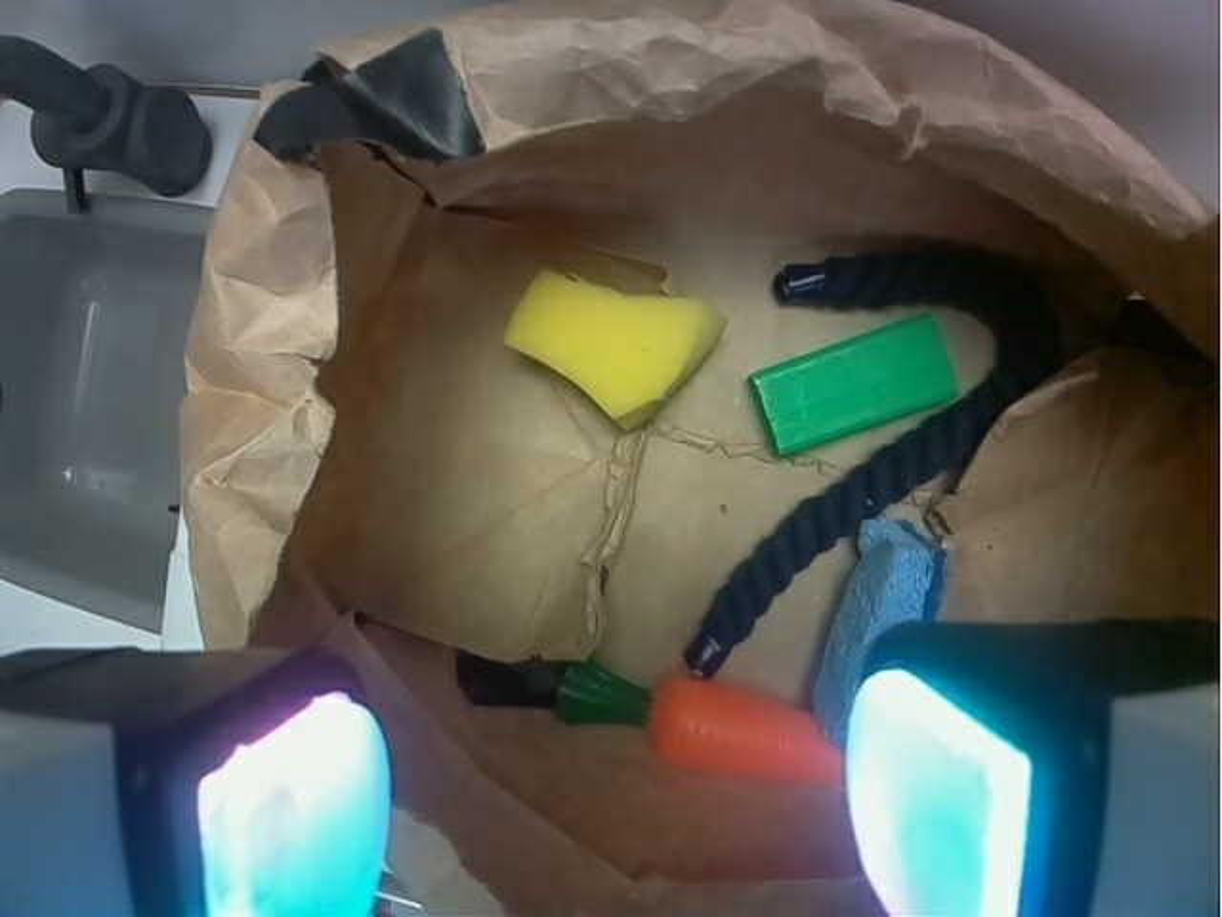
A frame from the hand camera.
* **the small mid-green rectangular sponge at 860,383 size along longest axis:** 0.062 metres
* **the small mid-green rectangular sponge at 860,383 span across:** 0.029 metres
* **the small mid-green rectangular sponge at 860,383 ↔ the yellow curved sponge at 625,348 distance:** 0.078 metres
